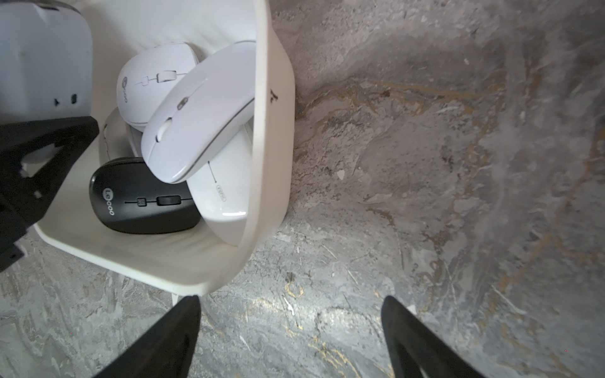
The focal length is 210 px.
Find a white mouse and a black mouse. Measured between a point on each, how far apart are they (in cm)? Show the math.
White mouse: pixel (152, 72), depth ≈ 17.0 cm
Black mouse: pixel (137, 203), depth ≈ 16.6 cm
Gap in the image plane ≈ 9.8 cm
Depth gap = 17.0 - 16.6 = 0.4 cm
Total distance = √(gap in the image plane² + depth gap²) = √(9.8² + 0.4²) = 9.8 cm
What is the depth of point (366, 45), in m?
0.14
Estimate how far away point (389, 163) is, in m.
0.13
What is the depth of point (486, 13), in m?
0.11
